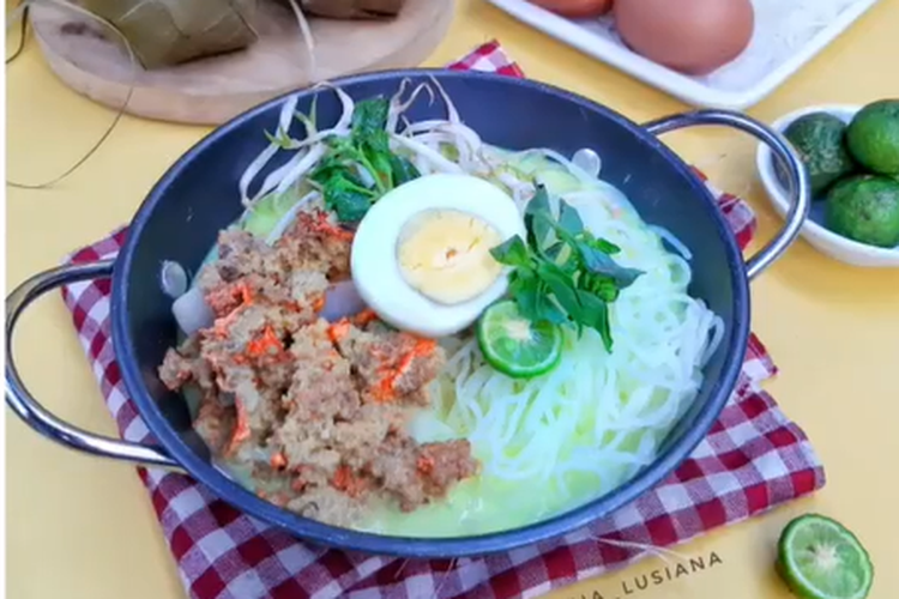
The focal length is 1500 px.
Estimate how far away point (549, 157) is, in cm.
54.4
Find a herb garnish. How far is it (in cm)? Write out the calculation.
Pixel: (563, 270)
Opposite edges: (524, 217), (611, 346)
Size in the image = √((611 - 524)² + (346 - 217)²) = 156 px
Actual size ≈ 4.9 cm
Distance from the camera = focal length · actual size / size in the image = 1500 · 4.9 / 156 = 47.1 cm
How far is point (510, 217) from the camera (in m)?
0.501
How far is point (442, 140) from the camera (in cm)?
54.1
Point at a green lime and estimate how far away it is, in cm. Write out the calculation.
Pixel: (518, 342)
Opposite edges: (478, 320), (557, 363)
Size in the image = √((557 - 478)² + (363 - 320)²) = 90 px
Actual size ≈ 2.8 cm
Distance from the camera = focal length · actual size / size in the image = 1500 · 2.8 / 90 = 46.7 cm
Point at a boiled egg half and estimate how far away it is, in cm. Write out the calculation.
Pixel: (434, 253)
Opposite edges: (374, 310), (501, 189)
Size in the image = √((501 - 374)² + (310 - 189)²) = 175 px
Actual size ≈ 5.7 cm
Distance from the camera = focal length · actual size / size in the image = 1500 · 5.7 / 175 = 48.9 cm
